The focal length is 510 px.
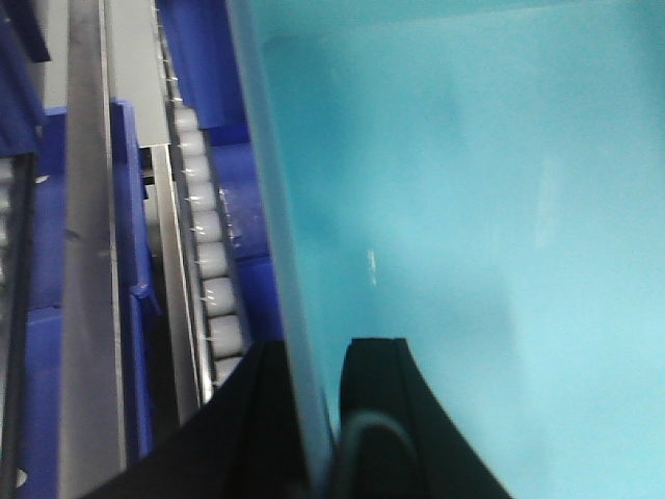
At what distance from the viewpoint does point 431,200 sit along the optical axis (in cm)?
20.2

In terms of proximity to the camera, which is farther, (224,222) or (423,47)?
(224,222)

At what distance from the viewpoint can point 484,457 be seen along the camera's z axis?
18.1cm

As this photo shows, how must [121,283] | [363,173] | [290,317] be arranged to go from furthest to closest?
[121,283], [363,173], [290,317]

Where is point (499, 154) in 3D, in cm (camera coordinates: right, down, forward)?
(7.1, -2.9, 20.5)

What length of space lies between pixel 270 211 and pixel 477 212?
108mm

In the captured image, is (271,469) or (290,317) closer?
(271,469)

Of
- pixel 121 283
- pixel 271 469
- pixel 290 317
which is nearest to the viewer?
pixel 271 469

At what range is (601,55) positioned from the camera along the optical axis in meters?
0.21

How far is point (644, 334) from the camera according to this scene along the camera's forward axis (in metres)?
0.20

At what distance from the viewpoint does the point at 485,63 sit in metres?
0.21

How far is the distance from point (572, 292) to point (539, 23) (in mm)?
111

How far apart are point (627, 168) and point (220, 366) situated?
1.017 feet

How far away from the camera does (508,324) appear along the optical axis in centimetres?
19.5

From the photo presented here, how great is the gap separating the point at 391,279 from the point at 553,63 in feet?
0.36

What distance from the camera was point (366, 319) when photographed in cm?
19.5

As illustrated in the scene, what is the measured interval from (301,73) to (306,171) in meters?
0.04

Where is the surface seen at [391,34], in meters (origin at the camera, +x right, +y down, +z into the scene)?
(0.029, -0.079, 0.211)

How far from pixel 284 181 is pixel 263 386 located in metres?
0.12

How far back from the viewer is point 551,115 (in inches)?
8.20

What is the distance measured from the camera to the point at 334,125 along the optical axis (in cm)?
20.7

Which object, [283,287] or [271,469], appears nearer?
[271,469]

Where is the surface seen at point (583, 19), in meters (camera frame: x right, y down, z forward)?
(0.110, -0.087, 0.216)
